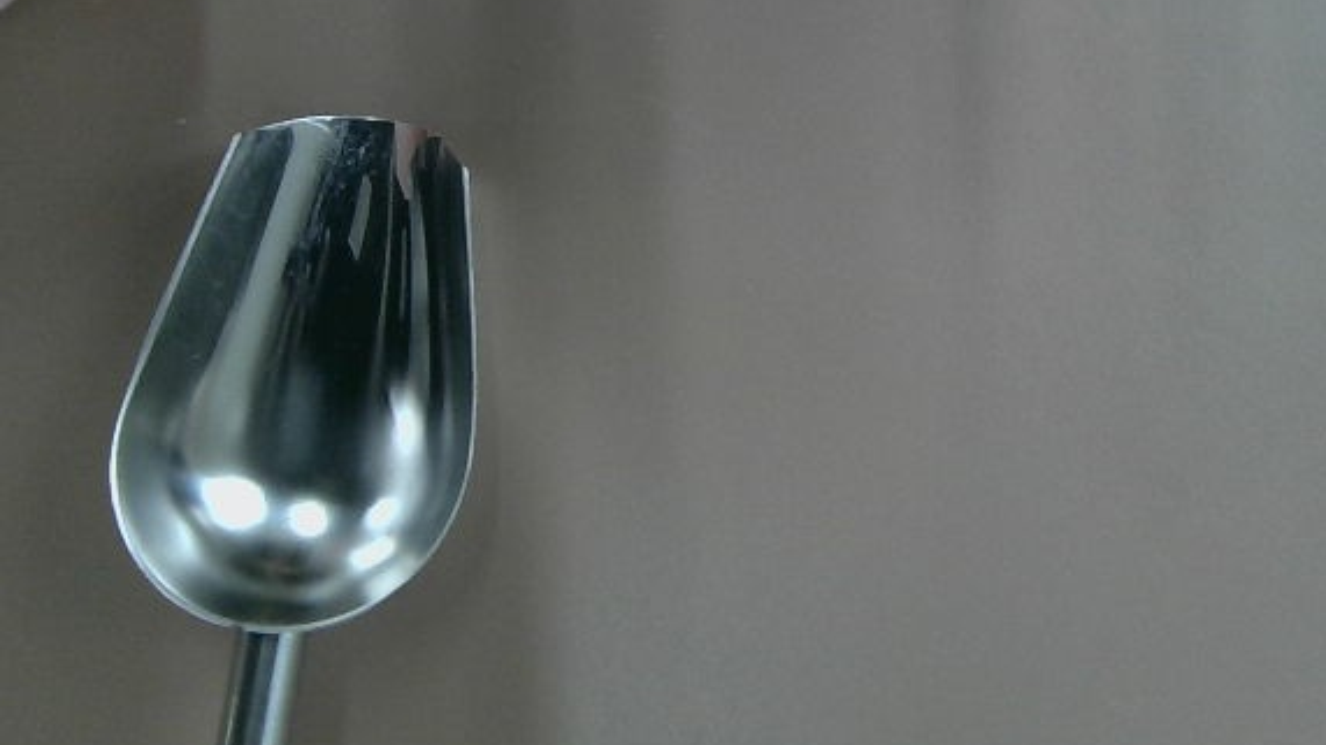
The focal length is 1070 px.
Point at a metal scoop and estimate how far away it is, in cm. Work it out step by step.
Location: (296, 430)
Endpoints: (129, 388), (458, 502)
Size in the image = √((458 − 129)² + (502 − 388)²) = 348 px
Physical size ≈ 9.5 cm
Depth = focal length × physical size / size in the image = 1070 × 9.5 / 348 = 29.2 cm
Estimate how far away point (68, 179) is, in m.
0.332
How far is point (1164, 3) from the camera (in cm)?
34.9
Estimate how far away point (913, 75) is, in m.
0.345
